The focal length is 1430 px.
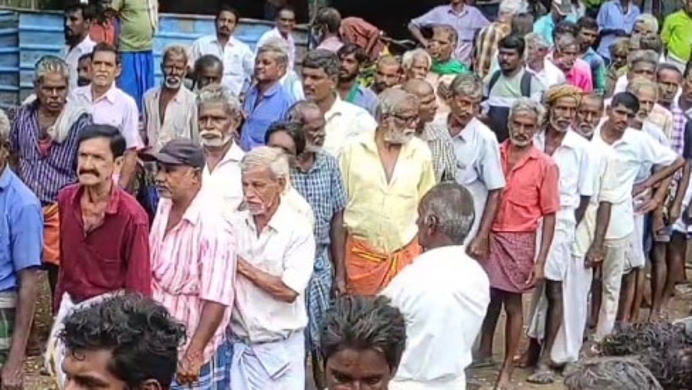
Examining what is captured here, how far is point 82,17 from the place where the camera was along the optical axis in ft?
36.3

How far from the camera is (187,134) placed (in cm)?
896

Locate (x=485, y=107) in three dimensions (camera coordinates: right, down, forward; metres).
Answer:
(0.98, -0.62, 10.38)

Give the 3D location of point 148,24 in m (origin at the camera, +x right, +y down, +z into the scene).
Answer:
(-1.65, -1.42, 11.91)

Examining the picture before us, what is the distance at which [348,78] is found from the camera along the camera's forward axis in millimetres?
9223

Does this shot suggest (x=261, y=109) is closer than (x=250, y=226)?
No

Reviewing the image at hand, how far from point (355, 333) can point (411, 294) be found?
60.5 inches

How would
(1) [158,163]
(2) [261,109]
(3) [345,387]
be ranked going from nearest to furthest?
(3) [345,387]
(1) [158,163]
(2) [261,109]

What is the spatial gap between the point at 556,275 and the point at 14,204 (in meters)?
4.07

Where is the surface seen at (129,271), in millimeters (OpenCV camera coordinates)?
(-858, 303, 5616)

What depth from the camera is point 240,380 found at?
601cm

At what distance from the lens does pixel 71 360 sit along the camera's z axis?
273 centimetres

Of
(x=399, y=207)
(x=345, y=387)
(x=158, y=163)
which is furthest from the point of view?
(x=399, y=207)

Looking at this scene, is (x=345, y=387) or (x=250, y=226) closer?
(x=345, y=387)

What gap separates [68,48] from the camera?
11.1m

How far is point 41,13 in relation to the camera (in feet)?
36.4

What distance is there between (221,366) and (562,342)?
3419 millimetres

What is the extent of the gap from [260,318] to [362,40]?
5.39m

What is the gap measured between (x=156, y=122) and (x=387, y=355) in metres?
5.88

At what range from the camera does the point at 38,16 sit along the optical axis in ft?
36.3

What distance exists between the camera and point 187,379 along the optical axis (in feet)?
18.0

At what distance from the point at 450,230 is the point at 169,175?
108 cm
